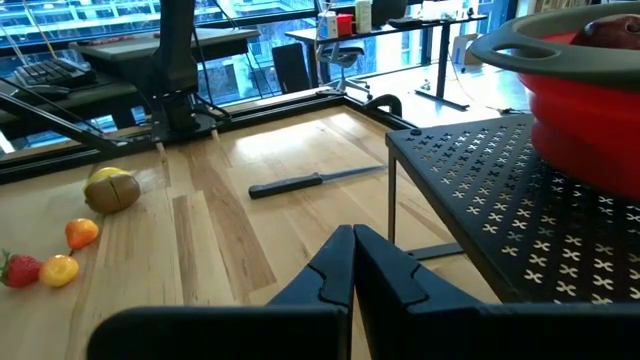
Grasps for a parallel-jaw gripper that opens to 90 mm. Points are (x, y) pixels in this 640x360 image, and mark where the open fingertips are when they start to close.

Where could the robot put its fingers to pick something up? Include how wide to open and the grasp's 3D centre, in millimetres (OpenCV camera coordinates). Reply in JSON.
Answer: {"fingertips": [[49, 249], [117, 225]], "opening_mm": 74, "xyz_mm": [-300, 71, 398]}

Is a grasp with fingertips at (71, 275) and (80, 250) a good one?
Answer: No

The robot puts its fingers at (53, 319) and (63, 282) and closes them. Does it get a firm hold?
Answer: No

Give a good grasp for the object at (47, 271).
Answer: [[29, 288], [93, 269]]

